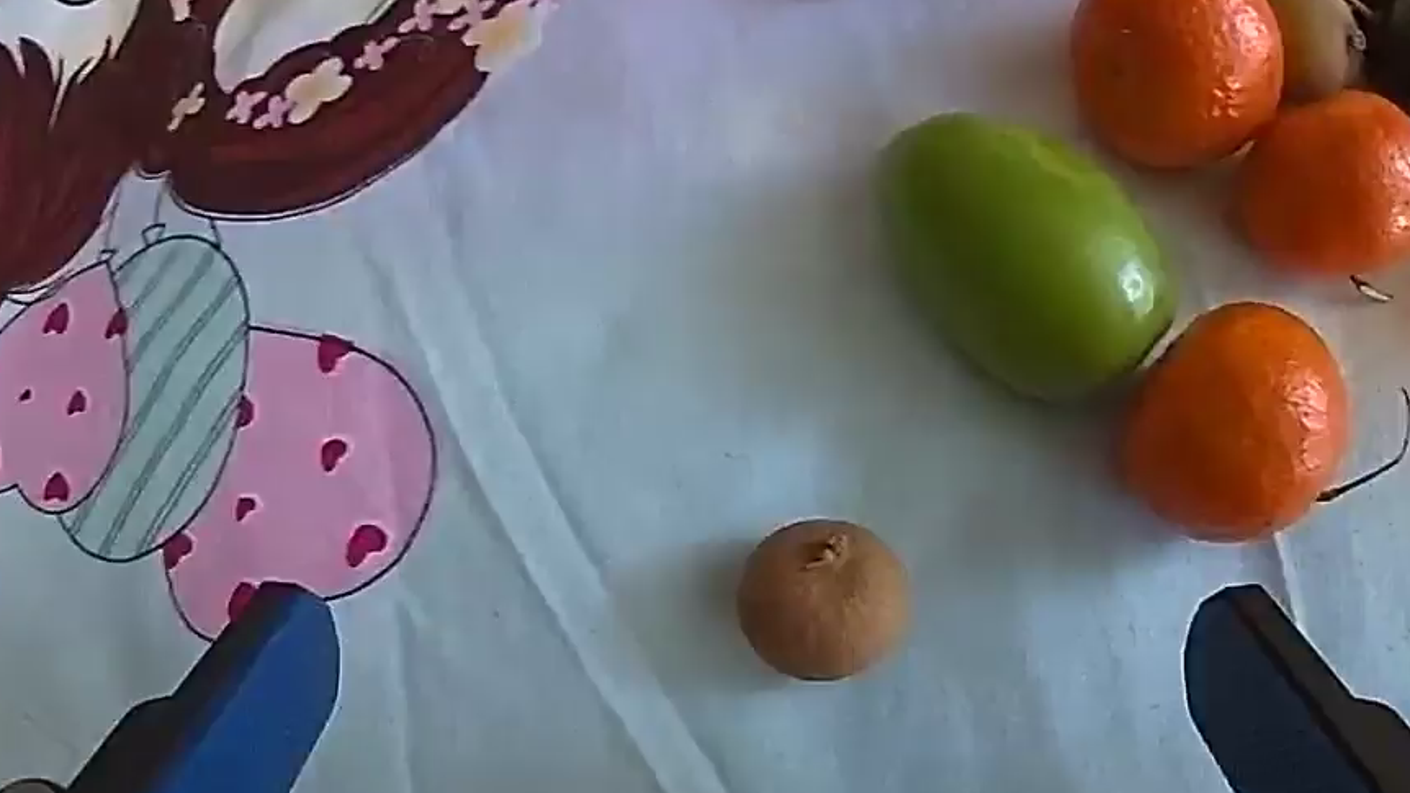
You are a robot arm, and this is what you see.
Operator: Would a coin placed midway between the small brown fruit at (820,602) and the tangerine at (1173,35) be on the left of the tangerine at (1173,35) in the photo?
Robot: Yes.
Operator: Put a dot at the midpoint of the tangerine at (1173,35) and the small brown fruit at (820,602): is the small brown fruit at (820,602) to the dot's left or right?
Robot: Left.
